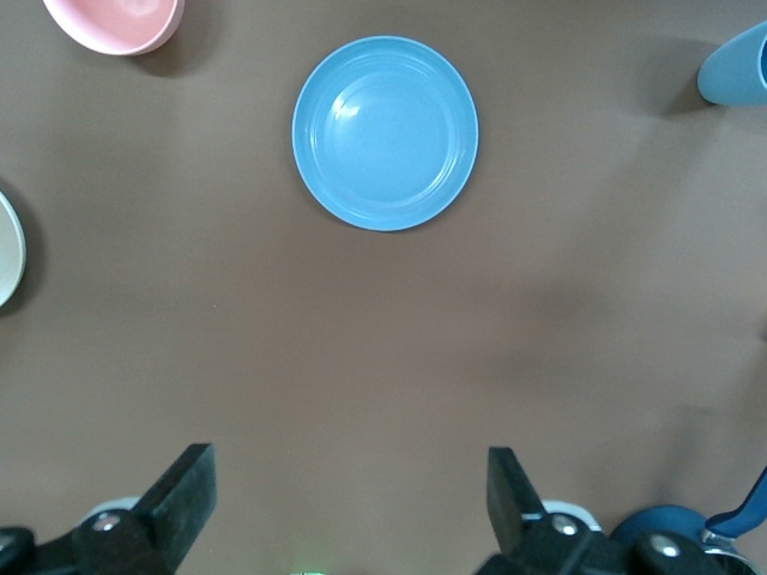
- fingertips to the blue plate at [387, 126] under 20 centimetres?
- nope
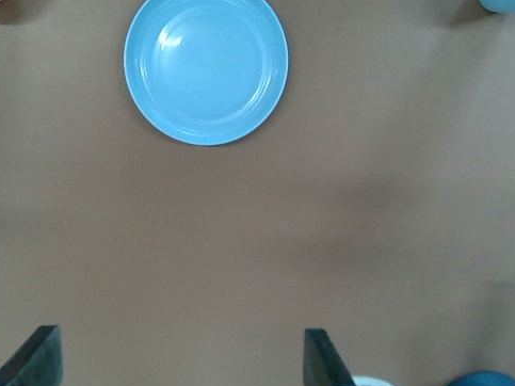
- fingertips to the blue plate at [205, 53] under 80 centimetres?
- yep
